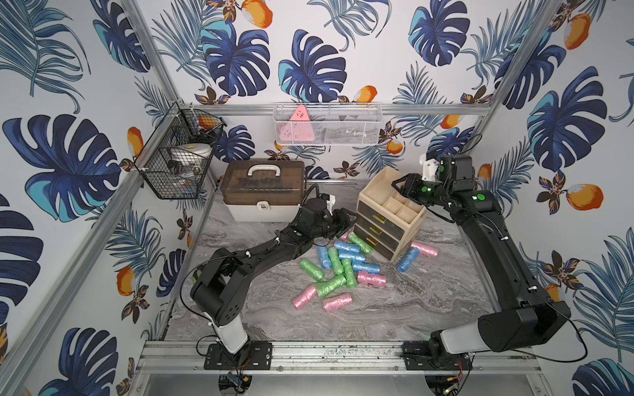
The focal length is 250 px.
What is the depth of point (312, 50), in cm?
80.9
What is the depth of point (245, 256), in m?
0.52
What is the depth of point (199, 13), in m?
0.73
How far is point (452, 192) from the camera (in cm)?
55.3
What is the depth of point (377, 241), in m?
0.93
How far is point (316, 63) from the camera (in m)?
0.84
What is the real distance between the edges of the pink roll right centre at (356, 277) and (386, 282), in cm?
10.7
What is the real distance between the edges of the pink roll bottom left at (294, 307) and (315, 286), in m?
0.10
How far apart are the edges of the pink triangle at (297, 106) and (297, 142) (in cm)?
12.6
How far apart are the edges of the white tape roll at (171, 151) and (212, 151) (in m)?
0.12
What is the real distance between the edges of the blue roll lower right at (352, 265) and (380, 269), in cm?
10.5
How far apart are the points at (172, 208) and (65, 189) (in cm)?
42.3
